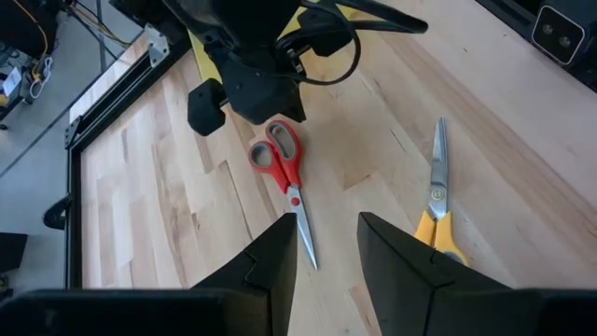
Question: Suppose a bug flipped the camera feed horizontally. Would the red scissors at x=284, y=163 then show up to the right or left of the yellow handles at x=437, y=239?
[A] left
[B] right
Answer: B

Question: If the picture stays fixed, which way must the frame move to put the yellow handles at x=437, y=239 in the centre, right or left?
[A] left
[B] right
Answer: B

